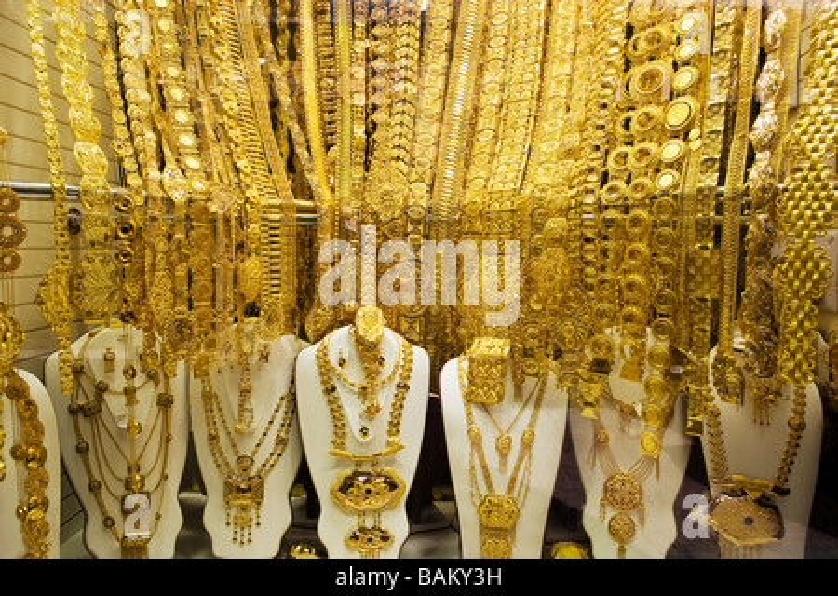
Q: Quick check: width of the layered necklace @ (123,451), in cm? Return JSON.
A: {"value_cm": 12.9}
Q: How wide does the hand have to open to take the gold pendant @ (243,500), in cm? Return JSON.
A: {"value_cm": 5.6}
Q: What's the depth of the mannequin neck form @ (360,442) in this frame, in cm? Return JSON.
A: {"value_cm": 100.6}
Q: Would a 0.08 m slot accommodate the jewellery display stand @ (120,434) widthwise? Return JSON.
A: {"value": false}
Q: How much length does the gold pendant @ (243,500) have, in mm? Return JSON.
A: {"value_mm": 124}
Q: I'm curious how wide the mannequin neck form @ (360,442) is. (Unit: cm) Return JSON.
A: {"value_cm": 16.5}
